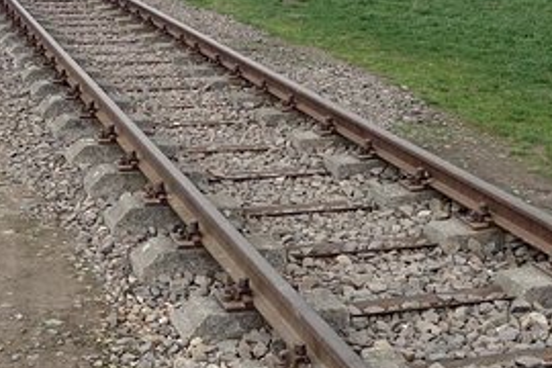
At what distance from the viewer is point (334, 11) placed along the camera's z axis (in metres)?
15.7

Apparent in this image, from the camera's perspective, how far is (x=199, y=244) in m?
5.46

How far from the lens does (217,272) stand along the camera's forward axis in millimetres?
5228

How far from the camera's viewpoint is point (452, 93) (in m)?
10.1

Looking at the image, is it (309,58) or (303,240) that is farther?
(309,58)

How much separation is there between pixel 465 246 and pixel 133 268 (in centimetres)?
185

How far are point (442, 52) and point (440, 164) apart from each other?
613cm

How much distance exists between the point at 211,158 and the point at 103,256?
1.88 metres

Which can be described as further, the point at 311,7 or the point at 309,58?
the point at 311,7

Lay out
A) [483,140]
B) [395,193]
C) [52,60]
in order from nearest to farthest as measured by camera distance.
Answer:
1. [395,193]
2. [483,140]
3. [52,60]

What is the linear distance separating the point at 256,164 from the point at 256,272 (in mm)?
2440

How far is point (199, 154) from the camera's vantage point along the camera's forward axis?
7.35m

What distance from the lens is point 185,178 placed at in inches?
237

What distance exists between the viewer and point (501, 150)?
8.09 m

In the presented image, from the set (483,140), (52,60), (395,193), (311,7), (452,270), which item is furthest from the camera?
(311,7)

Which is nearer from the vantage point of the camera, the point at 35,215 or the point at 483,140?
the point at 35,215

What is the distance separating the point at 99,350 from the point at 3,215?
6.51 feet

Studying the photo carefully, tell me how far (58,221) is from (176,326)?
175 centimetres

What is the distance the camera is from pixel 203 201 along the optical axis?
5597 millimetres

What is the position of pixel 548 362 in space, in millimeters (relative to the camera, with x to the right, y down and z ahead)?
(1192, 780, 4433)

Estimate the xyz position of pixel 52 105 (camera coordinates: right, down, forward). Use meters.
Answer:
(-1.93, -0.68, 8.50)

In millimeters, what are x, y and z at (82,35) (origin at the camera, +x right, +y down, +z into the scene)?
(-2428, -1862, 12382)

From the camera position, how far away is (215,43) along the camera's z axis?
11055 millimetres
